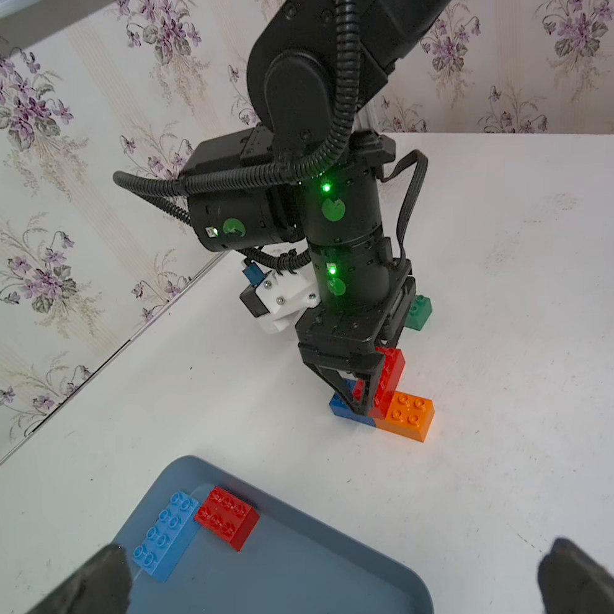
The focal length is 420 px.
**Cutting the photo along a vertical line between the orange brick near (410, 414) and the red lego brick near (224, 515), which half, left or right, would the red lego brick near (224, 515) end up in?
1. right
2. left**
2.

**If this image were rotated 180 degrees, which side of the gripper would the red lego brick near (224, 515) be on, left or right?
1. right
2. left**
1.

